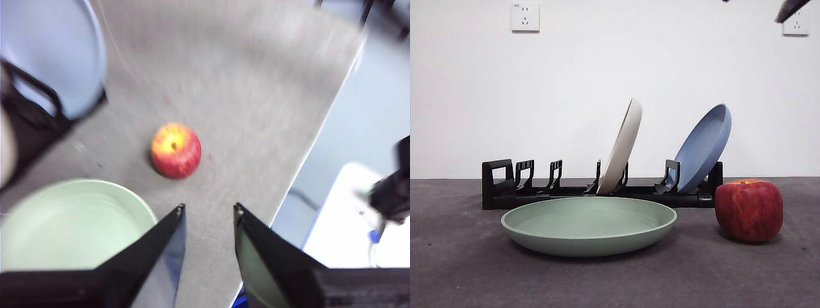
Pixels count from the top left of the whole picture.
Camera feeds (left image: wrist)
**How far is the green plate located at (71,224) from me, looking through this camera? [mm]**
372 mm

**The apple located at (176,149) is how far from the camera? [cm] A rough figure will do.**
38 cm

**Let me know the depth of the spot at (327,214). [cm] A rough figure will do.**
43 cm

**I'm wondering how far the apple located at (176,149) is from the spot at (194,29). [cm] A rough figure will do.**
33 cm

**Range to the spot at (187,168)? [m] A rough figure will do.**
0.39 m

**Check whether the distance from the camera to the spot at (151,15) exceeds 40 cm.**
Yes

